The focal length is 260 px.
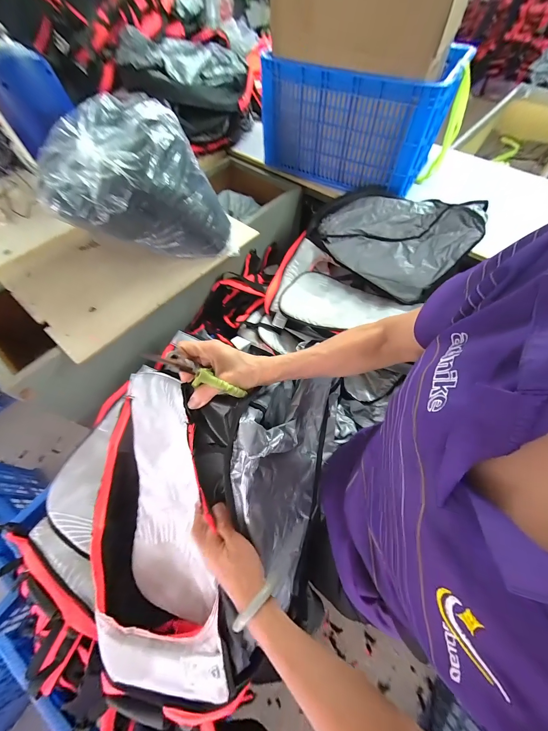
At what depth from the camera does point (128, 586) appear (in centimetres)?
52.2

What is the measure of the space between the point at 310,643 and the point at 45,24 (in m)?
1.836

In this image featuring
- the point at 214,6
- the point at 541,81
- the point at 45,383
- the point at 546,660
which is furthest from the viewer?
the point at 541,81

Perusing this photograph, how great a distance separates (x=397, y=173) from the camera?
33.90 inches

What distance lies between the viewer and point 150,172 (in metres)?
0.618

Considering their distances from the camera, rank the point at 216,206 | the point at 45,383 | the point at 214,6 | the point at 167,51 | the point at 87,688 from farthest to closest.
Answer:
the point at 214,6
the point at 167,51
the point at 216,206
the point at 45,383
the point at 87,688

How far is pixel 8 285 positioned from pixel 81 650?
941 mm

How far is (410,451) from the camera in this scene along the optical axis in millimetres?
210

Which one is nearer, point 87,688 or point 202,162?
point 87,688

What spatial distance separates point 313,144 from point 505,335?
107.1 centimetres

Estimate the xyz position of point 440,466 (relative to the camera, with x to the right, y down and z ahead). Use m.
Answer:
(0.116, 0.070, 0.184)

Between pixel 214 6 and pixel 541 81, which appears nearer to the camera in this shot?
pixel 214 6

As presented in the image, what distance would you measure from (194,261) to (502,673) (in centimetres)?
93.4

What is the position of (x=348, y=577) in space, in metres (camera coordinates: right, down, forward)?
(0.100, 0.284, 0.353)

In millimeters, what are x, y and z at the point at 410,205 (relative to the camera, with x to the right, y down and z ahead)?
(415, -484, 801)

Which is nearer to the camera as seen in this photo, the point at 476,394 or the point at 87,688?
the point at 476,394

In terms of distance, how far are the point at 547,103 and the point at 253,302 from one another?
83.60 inches

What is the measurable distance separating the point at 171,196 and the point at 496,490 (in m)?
0.819

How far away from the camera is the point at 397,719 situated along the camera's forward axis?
239 mm

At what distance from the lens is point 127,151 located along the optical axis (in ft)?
2.086

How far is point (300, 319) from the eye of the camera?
2.756ft

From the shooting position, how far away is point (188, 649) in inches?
16.19

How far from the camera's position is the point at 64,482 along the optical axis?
69.7 centimetres
